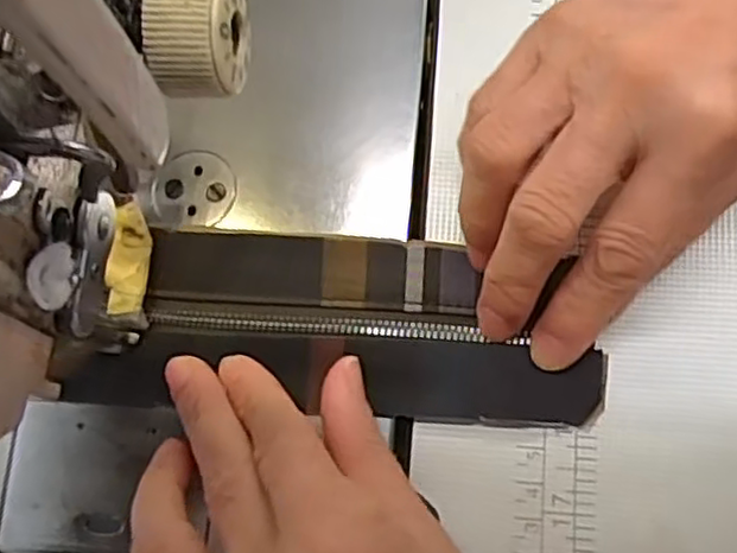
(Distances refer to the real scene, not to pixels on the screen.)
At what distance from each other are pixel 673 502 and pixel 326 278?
0.120 m

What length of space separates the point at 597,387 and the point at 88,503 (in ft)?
0.507

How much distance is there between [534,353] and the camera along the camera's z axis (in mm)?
225

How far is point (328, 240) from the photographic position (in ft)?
0.785

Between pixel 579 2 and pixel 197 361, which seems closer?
pixel 579 2

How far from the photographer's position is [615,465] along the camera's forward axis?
0.726 ft

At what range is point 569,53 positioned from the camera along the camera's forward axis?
200mm

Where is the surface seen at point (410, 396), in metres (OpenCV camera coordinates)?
(0.012, 0.035, 0.228)

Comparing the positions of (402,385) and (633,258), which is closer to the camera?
(633,258)

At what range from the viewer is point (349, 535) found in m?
0.168

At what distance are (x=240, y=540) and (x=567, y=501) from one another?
9.4 cm

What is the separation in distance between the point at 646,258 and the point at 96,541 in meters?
0.176

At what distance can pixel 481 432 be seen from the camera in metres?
0.228

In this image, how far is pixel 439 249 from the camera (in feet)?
0.784

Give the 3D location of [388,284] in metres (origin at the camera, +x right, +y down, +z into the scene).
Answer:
(0.006, 0.002, 0.237)

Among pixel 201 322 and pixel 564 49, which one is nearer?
pixel 564 49

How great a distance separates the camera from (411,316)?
0.235 metres

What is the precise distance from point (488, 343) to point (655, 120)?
0.082 metres

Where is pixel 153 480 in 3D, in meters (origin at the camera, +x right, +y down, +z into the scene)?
(-0.058, 0.055, 0.212)

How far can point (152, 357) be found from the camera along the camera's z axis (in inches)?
9.43
